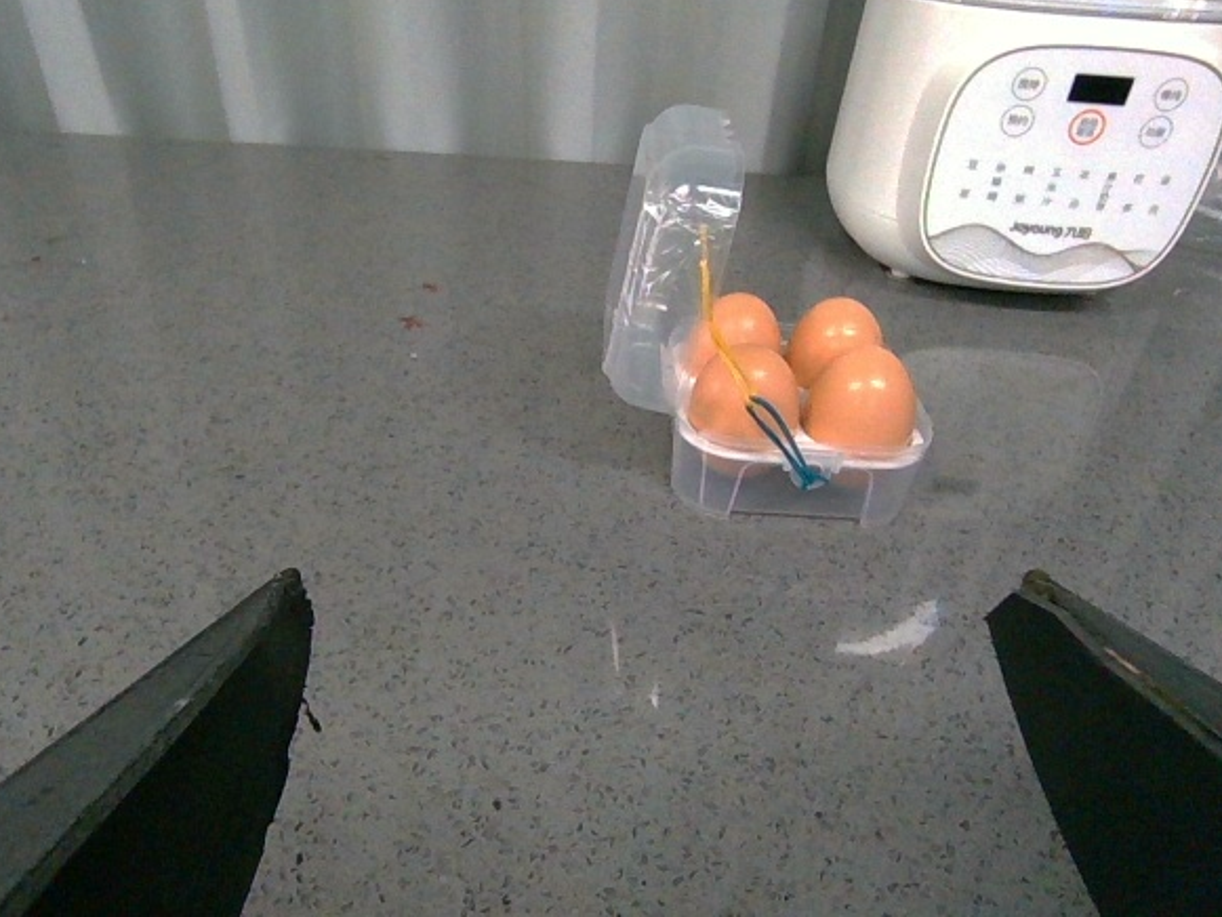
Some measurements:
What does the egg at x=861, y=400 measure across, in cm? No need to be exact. 4 centimeters
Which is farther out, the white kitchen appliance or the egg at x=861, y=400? the white kitchen appliance
